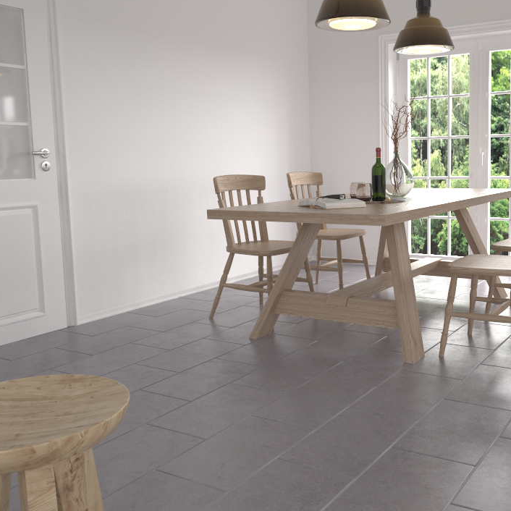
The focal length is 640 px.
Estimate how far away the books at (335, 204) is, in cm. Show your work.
Opposite edges: (298, 202), (365, 204)
Real size ~ 34.7 cm
Size in pixels = sqrt((365 - 298)**2 + (204 - 202)**2) = 67 px
Depth = focal length * real size / size in pixels = 640 * 34.7 / 67 = 331.5 cm
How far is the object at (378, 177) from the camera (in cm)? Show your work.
Opposite edges: (378, 147), (378, 201)
Real size ~ 31.0 cm
Size in pixels = 201 - 147 = 54 px
Depth = focal length * real size / size in pixels = 640 * 31.0 / 54 = 367.4 cm
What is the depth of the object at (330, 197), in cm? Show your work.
Opposite edges: (317, 197), (345, 195)
Real size ~ 14.2 cm
Size in pixels = sqrt((345 - 317)**2 + (197 - 195)**2) = 28 px
Depth = focal length * real size / size in pixels = 640 * 14.2 / 28 = 324.6 cm
